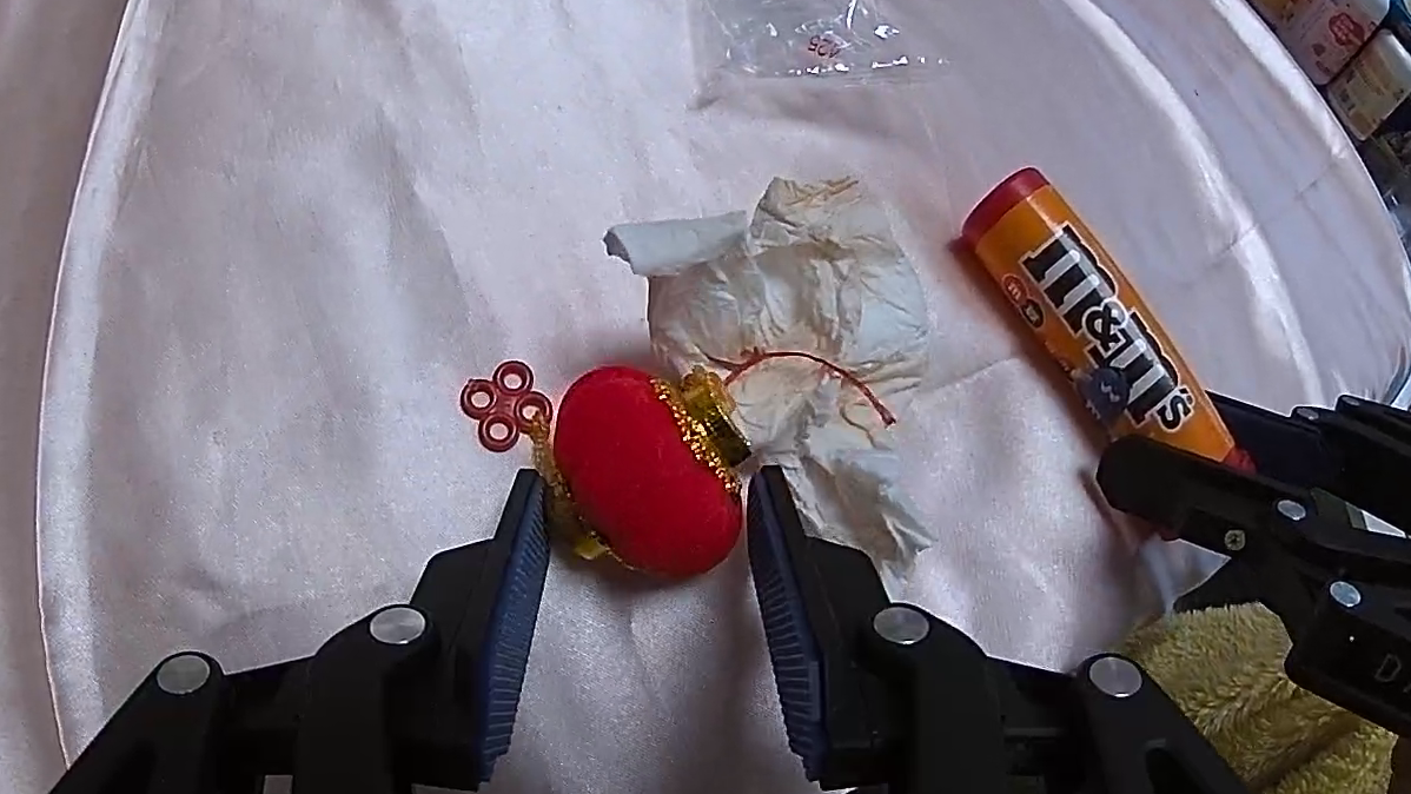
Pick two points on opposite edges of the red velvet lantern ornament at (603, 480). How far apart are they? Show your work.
True size: about 2.9 cm
Edge pixels: (602, 553), (607, 367)
Size in pixels = sqrt((607 - 602)^2 + (553 - 367)^2) = 186 px
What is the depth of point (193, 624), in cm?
10.0
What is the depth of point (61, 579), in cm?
9.4
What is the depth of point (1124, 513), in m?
0.148
